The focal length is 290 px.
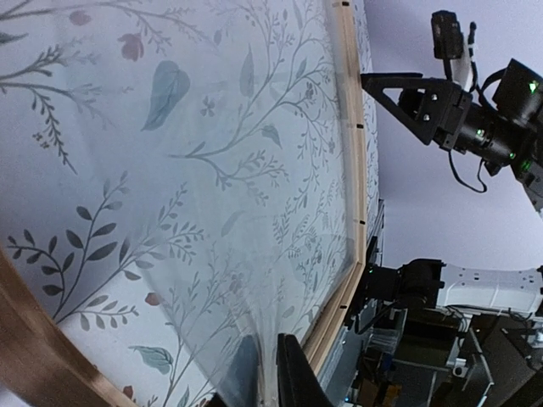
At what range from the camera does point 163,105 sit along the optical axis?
0.110m

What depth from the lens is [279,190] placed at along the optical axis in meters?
0.202

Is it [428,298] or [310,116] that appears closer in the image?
[310,116]

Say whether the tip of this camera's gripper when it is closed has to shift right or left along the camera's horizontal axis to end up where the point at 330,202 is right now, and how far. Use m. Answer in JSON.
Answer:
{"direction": "right", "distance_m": 0.065}

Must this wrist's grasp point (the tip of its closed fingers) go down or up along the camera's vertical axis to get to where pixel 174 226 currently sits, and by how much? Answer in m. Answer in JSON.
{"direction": "up", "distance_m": 0.040}

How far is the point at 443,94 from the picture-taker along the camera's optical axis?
0.219 meters

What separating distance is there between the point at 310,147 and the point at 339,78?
0.101 meters

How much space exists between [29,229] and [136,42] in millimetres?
77

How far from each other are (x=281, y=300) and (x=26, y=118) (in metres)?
0.210

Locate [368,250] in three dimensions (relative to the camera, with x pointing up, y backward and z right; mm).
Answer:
(-99, -535, 194)

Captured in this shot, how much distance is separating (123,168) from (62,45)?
0.050m

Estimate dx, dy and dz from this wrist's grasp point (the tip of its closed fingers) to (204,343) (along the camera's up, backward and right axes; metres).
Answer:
(-0.029, -0.053, -0.037)

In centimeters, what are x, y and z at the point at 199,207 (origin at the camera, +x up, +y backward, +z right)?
(-0.4, -13.6, -3.3)

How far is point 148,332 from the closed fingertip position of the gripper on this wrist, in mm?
58

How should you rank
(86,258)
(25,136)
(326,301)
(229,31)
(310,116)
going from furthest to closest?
(326,301), (310,116), (229,31), (86,258), (25,136)

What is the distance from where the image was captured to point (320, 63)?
9.65 inches

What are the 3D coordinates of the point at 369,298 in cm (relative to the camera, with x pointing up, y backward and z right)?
(-18.0, -48.7, 18.4)

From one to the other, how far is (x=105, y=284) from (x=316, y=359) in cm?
25.2

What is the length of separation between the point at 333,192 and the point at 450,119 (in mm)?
145

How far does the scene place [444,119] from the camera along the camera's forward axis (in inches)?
8.99

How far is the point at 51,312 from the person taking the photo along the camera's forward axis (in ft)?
0.243

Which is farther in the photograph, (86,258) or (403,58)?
(403,58)

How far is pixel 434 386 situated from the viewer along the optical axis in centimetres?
265.9

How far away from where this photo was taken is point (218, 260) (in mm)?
152

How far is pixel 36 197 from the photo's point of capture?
2.74 inches

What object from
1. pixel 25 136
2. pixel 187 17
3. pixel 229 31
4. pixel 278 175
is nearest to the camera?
pixel 25 136

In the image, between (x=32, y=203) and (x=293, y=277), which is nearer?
(x=32, y=203)
